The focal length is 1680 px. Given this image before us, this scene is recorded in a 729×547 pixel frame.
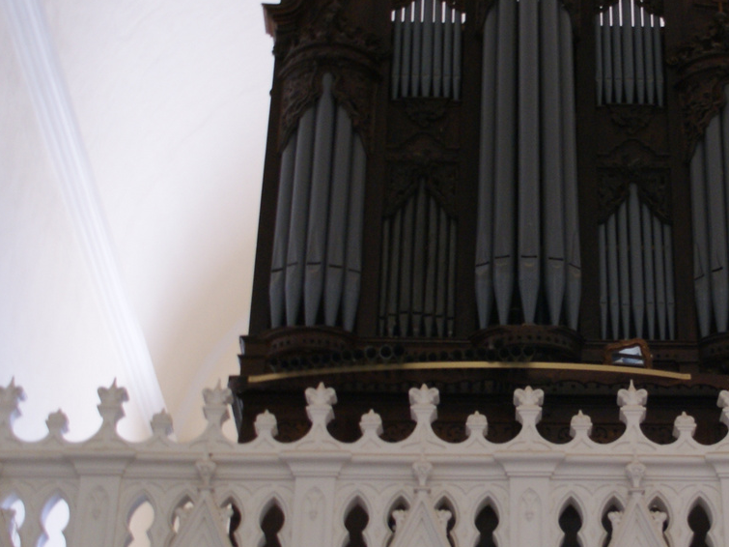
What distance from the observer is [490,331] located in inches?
264

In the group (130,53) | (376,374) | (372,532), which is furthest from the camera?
(130,53)

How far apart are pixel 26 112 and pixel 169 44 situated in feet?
6.93

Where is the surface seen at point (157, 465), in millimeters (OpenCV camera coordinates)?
(-684, 641, 5746)

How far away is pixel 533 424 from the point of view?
5.68 meters

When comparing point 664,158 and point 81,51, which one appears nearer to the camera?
point 664,158

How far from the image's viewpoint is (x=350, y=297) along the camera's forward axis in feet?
22.9

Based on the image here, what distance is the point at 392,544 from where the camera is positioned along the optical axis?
552cm

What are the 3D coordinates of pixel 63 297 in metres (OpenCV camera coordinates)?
(-1.50, 0.12, 8.71)

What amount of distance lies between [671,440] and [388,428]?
3.63ft

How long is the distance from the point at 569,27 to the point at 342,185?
4.50ft

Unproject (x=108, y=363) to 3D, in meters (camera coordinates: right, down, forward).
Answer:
(-1.45, 0.52, 9.87)

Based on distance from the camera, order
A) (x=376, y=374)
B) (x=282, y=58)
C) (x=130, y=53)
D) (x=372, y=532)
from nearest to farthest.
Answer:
(x=372, y=532) → (x=376, y=374) → (x=282, y=58) → (x=130, y=53)

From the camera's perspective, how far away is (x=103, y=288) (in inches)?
377

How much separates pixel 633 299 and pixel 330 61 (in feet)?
5.99

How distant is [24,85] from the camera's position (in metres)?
7.82

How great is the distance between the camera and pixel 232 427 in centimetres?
976

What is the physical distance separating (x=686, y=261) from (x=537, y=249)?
2.19 ft

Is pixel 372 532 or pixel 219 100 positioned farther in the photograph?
pixel 219 100

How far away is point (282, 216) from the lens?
24.1 feet

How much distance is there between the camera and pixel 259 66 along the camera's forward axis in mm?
10730

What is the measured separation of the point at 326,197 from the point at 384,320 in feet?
2.15

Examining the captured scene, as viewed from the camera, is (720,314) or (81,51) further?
(81,51)
